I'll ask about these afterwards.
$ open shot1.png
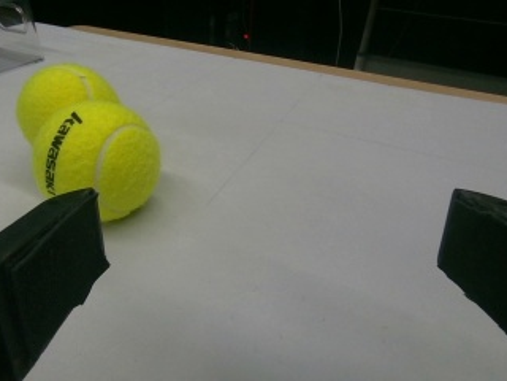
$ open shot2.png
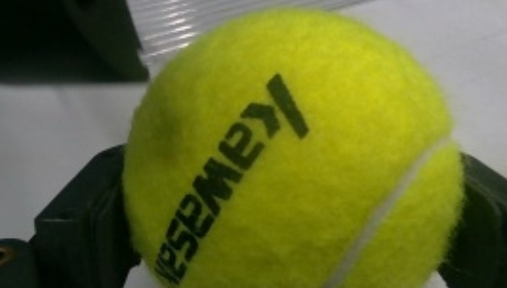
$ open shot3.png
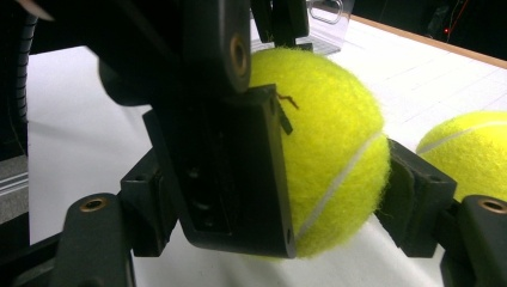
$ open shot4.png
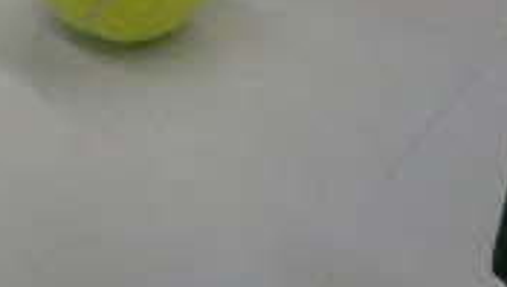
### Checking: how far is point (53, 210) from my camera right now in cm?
around 16.5cm

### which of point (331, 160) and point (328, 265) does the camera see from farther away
point (331, 160)

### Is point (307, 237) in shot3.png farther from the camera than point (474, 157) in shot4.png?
no

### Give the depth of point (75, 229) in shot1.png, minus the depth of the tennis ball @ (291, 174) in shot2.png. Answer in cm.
2.0cm

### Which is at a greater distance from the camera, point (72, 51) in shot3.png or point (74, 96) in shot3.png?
point (72, 51) in shot3.png

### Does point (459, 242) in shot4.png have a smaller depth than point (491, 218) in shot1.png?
no

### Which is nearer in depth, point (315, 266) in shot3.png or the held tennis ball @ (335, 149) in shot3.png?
the held tennis ball @ (335, 149) in shot3.png

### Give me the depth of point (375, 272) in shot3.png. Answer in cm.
around 13.3cm

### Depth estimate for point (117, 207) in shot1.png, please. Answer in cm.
around 17.7cm

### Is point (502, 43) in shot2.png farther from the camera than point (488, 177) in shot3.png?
yes

